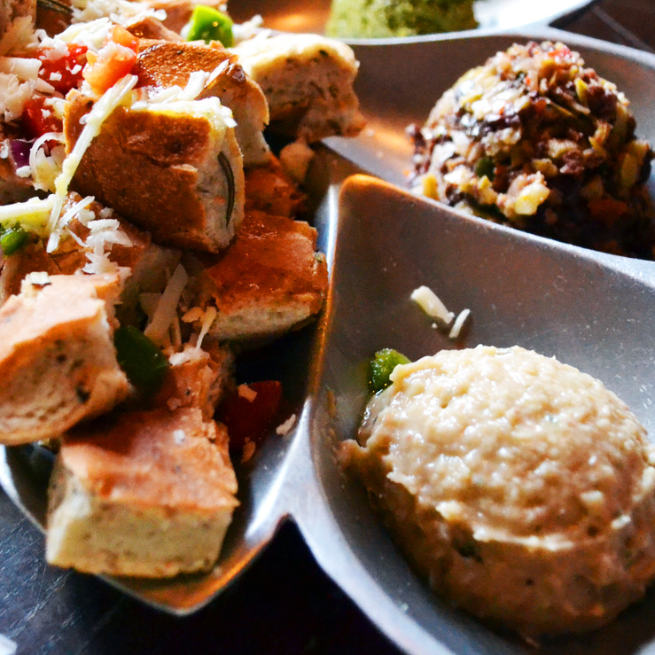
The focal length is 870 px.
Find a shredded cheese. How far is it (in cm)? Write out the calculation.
Position in the image: (167, 308)
Opposite edges: (154, 342), (182, 266)
Span in pixels = √((182 - 154)² + (342 - 266)²) = 81 px
True span ≈ 1.6 cm
Distance = focal length · true span / span in pixels = 870 · 1.6 / 81 = 17.2 cm
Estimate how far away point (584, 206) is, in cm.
22.9
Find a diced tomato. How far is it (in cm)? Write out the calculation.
Position in the image: (251, 414)
Opposite edges: (229, 448), (279, 382)
Span in pixels = √((279 - 229)² + (448 - 382)²) = 83 px
True span ≈ 1.7 cm
Distance = focal length · true span / span in pixels = 870 · 1.7 / 83 = 17.8 cm
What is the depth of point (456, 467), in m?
0.163
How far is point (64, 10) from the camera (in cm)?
21.0
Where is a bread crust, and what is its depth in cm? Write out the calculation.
Position in the image: (141, 495)
Opposite edges: (48, 536), (227, 456)
Span in pixels = √((227 - 48)² + (536 - 456)²) = 196 px
True span ≈ 3.2 cm
Distance = focal length · true span / span in pixels = 870 · 3.2 / 196 = 14.2 cm
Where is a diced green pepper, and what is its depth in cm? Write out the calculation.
Position in the image: (139, 359)
Opposite edges: (121, 326), (157, 389)
Span in pixels = √((157 - 121)² + (389 - 326)²) = 73 px
True span ≈ 1.3 cm
Distance = focal length · true span / span in pixels = 870 · 1.3 / 73 = 15.5 cm
